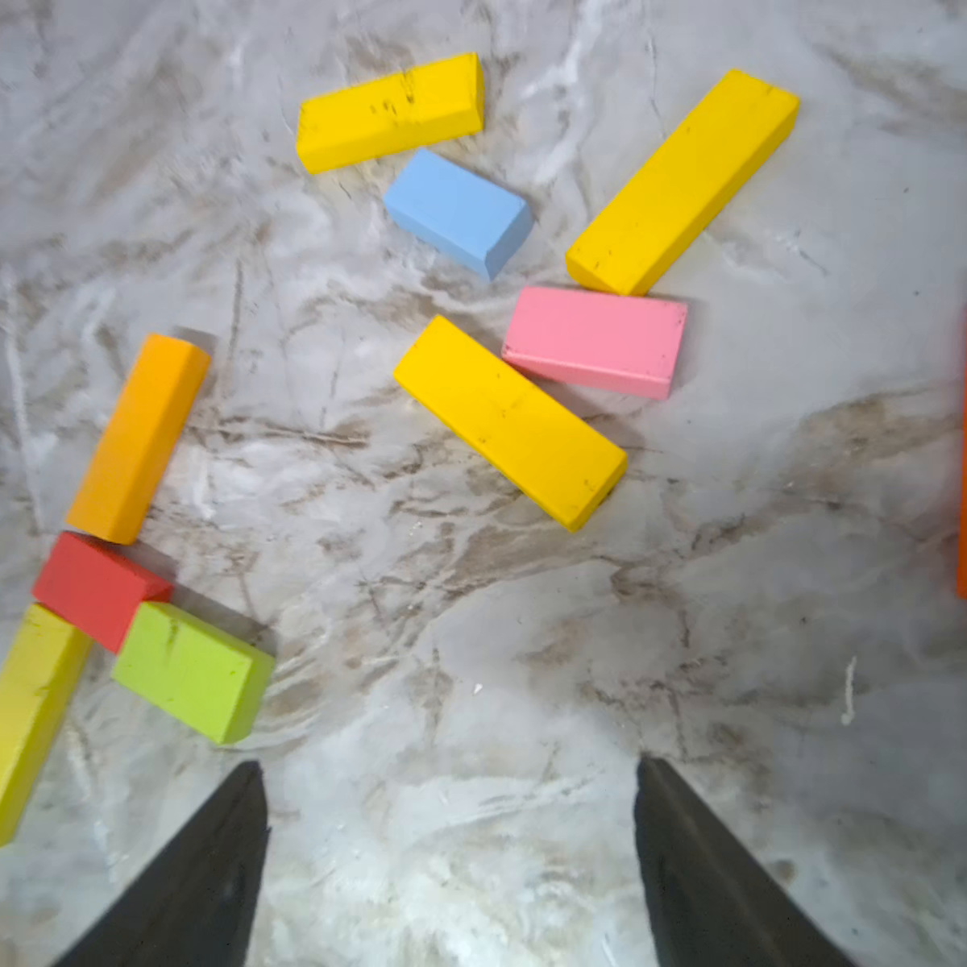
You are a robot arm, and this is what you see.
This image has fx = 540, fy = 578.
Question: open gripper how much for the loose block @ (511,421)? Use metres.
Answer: Close to 0.030 m.

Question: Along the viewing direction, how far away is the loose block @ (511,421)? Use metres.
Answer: I'd estimate 0.192 m.

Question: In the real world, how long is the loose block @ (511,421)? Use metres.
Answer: My estimate is 0.091 m.

